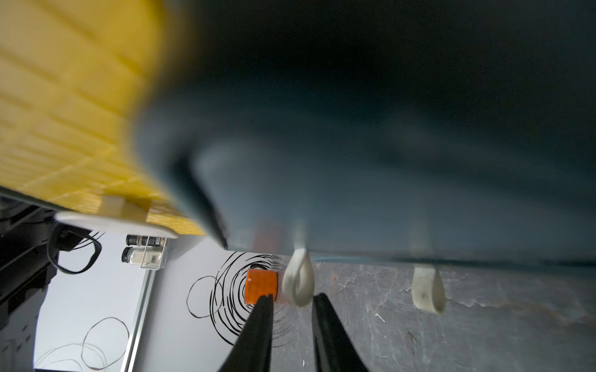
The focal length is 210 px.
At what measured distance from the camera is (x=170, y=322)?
679 mm

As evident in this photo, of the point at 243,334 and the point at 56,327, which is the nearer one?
the point at 243,334

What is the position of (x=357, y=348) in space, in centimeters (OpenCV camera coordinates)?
(7.1, 16.5, 22.5)

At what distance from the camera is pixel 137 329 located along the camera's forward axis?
25.30 inches

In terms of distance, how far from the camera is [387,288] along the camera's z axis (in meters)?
0.194

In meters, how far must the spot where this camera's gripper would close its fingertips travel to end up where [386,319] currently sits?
0.144

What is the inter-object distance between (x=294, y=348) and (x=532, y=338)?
39.7 centimetres

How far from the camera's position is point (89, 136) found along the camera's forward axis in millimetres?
53

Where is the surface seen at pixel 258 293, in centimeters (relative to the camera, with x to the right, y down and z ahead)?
(-9.4, 28.1, 57.7)

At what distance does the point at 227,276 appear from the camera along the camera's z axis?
757 mm

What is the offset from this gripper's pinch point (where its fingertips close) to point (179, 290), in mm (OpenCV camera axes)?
(-382, 284, 612)

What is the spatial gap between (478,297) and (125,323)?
887 millimetres

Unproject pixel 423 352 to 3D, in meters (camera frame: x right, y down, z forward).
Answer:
(0.096, 0.114, 0.153)

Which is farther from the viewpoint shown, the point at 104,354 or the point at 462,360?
the point at 104,354

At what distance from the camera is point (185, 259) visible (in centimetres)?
73.6

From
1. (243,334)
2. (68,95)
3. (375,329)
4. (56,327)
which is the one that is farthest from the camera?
(56,327)

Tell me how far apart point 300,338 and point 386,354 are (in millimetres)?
244

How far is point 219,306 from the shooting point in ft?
2.383

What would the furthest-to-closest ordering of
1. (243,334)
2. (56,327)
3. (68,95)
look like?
(56,327) > (243,334) > (68,95)

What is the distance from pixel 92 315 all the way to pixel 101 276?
0.340ft

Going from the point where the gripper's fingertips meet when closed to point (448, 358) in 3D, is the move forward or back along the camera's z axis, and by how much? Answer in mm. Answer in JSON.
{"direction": "forward", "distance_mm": 41}

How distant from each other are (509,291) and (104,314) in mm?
931

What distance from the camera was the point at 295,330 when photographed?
1.364ft

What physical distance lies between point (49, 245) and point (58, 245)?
0.010 m

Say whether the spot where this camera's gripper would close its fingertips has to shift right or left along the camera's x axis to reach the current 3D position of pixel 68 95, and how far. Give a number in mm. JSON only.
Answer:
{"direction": "left", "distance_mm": 47}

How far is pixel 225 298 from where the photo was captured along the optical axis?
0.736 m

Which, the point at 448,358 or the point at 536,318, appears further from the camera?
the point at 448,358
